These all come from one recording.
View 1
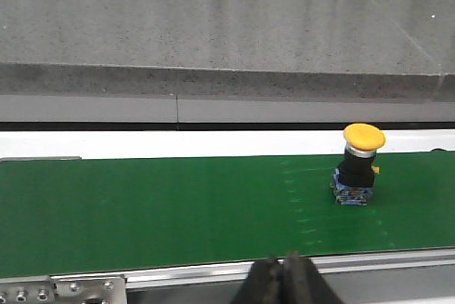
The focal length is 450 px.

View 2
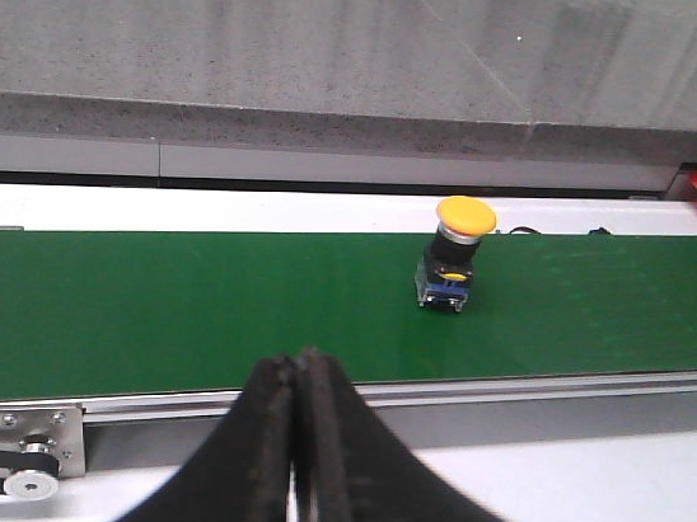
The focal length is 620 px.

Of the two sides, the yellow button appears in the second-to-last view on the right.
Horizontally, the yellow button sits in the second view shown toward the right.
